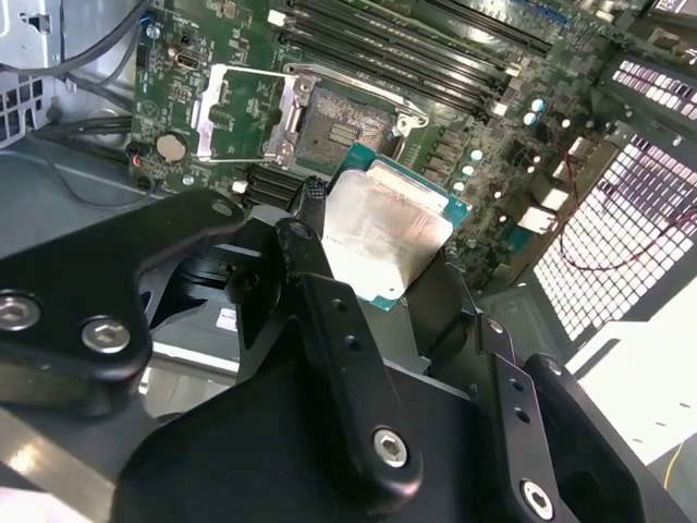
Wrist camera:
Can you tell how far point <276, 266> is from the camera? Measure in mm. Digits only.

102

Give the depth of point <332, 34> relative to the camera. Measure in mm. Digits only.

264

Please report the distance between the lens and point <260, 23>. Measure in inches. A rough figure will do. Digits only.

10

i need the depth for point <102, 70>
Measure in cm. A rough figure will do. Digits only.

30

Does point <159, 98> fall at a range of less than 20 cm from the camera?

Nope

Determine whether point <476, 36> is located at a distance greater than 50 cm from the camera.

Nope

